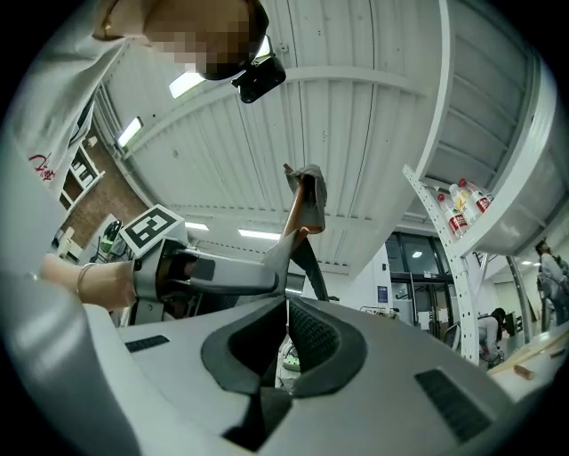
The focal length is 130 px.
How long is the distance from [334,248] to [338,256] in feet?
1.256

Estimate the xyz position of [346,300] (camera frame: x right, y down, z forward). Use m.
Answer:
(1.534, 1.864, 3.049)

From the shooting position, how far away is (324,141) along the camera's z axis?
4.539 feet

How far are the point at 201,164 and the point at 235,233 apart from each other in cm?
205.0

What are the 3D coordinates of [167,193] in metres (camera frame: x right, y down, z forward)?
(-3.317, -0.959, 2.961)

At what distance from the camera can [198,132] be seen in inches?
61.44

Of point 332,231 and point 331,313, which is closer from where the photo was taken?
point 331,313

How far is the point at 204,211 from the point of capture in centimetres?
292.9

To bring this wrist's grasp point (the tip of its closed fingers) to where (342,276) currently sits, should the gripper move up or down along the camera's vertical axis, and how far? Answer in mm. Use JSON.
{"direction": "down", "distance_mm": 1301}

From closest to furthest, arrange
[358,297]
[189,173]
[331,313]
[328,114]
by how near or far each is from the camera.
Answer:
[331,313] → [328,114] → [189,173] → [358,297]

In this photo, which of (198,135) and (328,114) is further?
(198,135)

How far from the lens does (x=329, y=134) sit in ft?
4.272

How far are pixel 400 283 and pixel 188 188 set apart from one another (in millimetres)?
6331

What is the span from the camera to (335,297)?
2894mm

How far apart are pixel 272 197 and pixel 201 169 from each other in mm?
1448

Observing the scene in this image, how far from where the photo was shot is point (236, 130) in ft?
4.890

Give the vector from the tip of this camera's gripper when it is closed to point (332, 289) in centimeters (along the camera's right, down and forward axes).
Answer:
(124.3, 159.5, 319.2)

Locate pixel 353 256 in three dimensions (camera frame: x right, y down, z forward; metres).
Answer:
(1.630, 0.682, 3.048)

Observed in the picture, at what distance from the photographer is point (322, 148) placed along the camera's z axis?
1.454 metres

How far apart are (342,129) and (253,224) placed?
2.475m

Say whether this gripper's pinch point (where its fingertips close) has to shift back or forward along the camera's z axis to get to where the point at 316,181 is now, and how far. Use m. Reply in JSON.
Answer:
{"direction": "forward", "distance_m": 0.265}

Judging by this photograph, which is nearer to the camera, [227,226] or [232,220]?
[232,220]

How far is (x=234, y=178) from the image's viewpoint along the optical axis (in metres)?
2.137

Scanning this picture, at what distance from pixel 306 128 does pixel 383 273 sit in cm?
400.6

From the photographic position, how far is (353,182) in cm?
167.5

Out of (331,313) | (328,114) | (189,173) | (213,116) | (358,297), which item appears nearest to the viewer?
(331,313)

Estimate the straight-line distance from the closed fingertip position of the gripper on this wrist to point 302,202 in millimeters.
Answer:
330
